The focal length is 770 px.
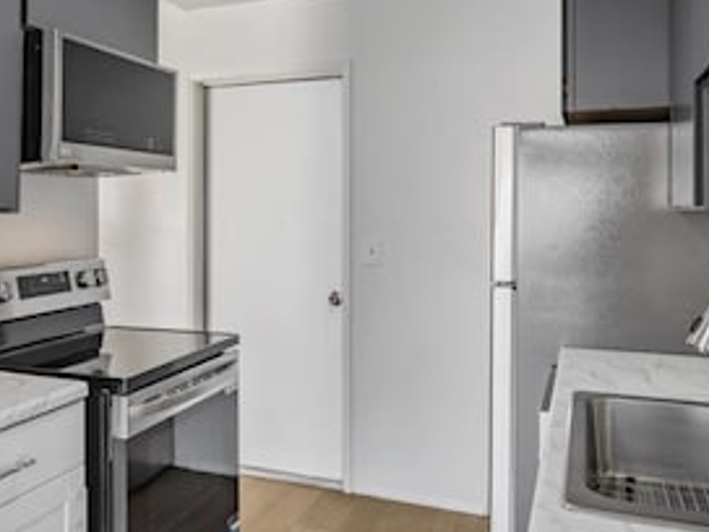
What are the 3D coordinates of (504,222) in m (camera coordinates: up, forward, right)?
(0.14, 2.63, 0.47)

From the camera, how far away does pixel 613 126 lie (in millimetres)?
2561

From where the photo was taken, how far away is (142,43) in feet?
8.71

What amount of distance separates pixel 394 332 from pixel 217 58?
60.9 inches

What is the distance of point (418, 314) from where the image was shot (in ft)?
11.2

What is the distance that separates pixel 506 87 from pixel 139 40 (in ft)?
4.97

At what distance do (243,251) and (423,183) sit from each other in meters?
0.95

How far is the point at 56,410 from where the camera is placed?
1821mm

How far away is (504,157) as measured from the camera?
8.63ft

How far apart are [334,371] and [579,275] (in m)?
1.40

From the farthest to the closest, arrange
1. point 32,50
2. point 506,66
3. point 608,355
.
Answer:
point 506,66
point 608,355
point 32,50

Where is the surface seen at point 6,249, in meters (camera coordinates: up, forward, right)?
(0.06, 2.42, -1.15)

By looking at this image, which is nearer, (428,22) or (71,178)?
(71,178)

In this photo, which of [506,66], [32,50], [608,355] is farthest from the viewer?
[506,66]

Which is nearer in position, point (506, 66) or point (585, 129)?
point (585, 129)

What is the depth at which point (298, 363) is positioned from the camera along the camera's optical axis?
12.1ft

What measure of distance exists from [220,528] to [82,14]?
1.70 meters

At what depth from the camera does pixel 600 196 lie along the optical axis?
256 centimetres

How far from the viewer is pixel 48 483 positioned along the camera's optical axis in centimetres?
179

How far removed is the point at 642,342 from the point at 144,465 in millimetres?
1553

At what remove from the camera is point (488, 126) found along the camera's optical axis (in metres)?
3.30

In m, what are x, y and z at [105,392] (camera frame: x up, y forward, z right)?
(-0.32, 1.93, -0.64)

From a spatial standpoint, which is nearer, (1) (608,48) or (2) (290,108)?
(1) (608,48)
